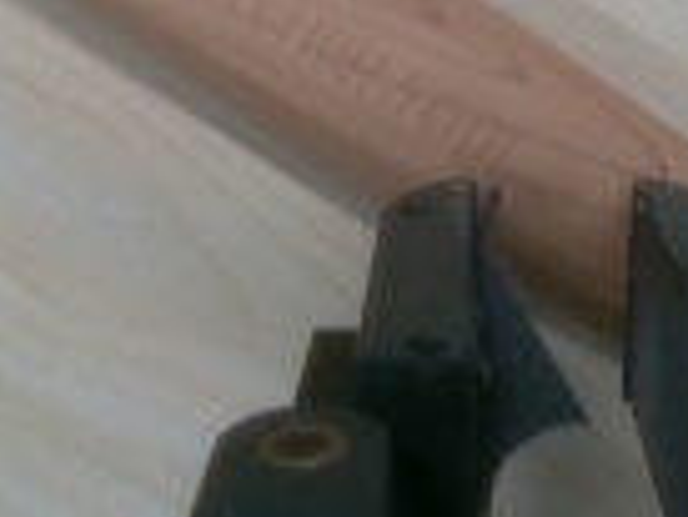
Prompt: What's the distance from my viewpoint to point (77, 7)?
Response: about 14.1 cm

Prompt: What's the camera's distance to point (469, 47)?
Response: about 12.7 cm

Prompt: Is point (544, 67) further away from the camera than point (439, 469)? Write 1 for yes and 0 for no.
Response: 1

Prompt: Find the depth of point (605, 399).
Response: about 13.1 cm

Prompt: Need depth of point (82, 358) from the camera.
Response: about 15.2 cm

